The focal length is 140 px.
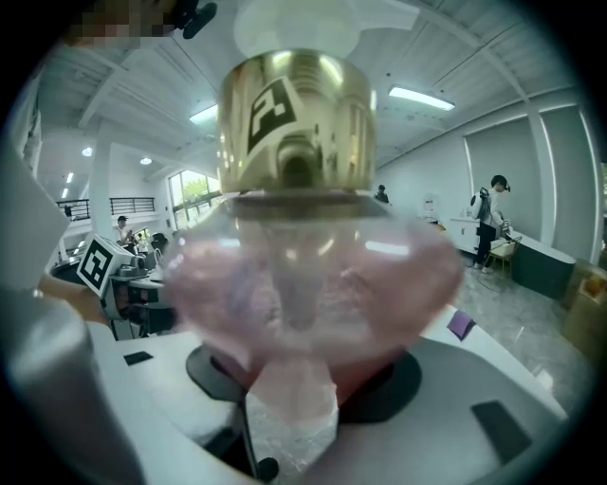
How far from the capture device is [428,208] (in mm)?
3342

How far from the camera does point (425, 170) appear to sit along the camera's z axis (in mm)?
3132

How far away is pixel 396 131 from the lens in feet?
8.81

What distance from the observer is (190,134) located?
5.616 feet

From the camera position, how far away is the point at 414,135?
280.5cm

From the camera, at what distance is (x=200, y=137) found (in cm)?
191.4

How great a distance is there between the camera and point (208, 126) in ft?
5.58
